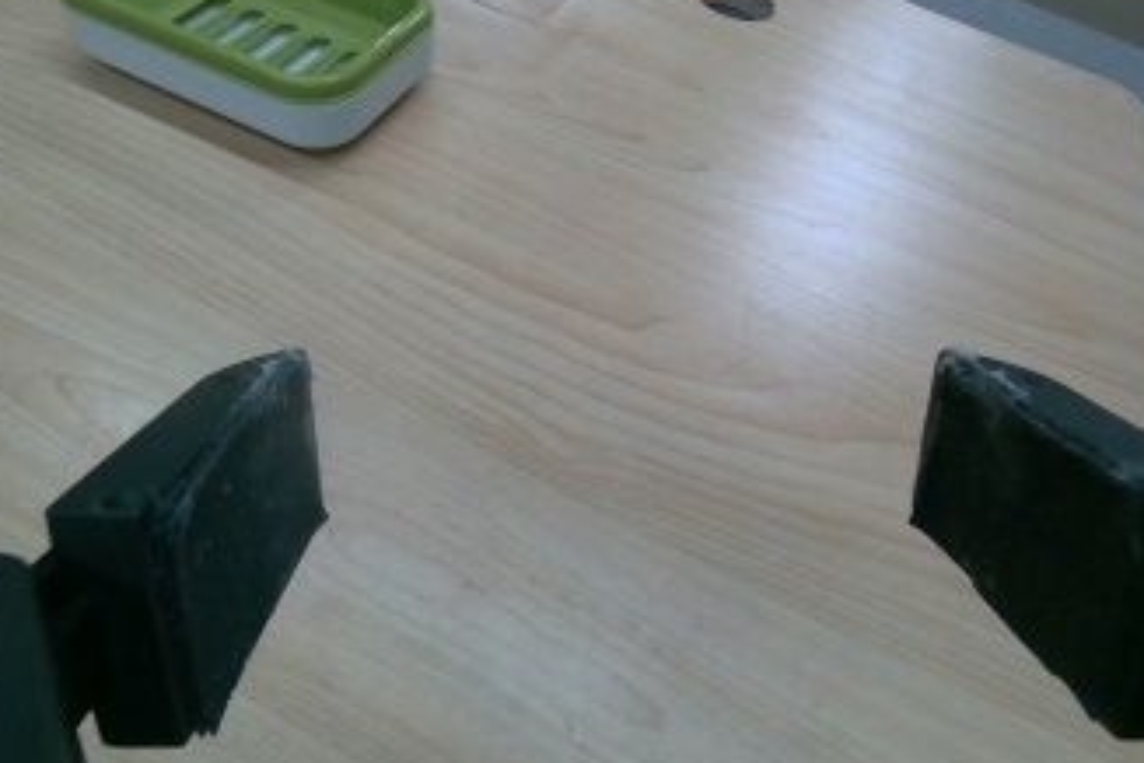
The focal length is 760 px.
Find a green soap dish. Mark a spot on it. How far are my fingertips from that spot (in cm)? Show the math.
Where the fingertips would meet: pixel (635, 425), depth ≈ 11.2 cm
Green soap dish: pixel (281, 33), depth ≈ 33.7 cm
Ahead = object depth − fingertip depth = 33.7 − 11.2 = 22.5 cm
Right of the fingertips ≈ -14.0 cm
Down from the fingertips ≈ -15.8 cm
Straight-line distance = √(ahead² + right² + down²) = √(22.5² + (-14.0)² + (-15.8)²) = 30.9 cm
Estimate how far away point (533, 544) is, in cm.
22.5
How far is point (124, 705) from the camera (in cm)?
6.8
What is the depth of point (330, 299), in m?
0.265
